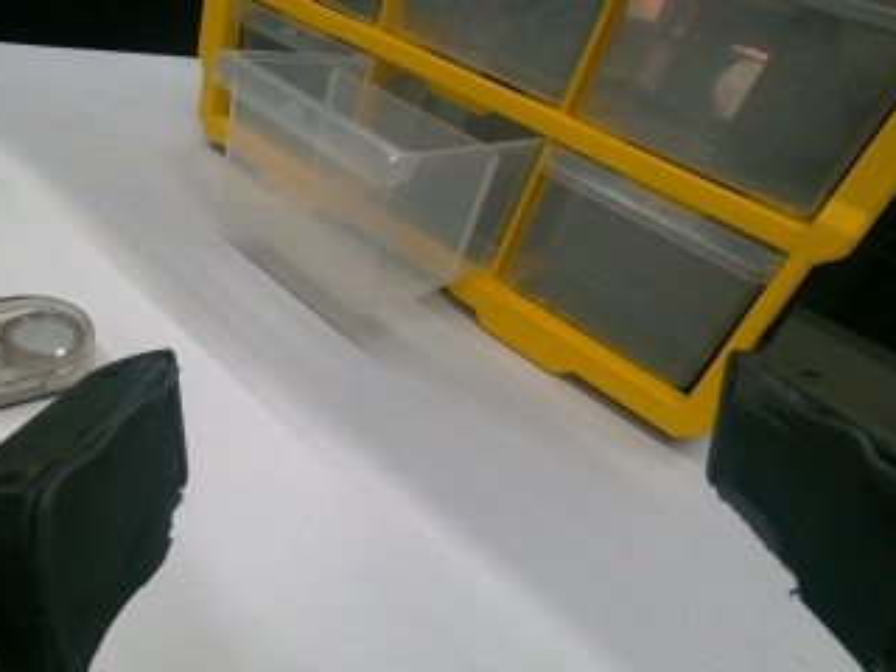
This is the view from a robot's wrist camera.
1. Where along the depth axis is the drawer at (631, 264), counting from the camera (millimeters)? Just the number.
295
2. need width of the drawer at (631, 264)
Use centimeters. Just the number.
7.8
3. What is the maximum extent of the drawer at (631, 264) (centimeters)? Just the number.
11.0
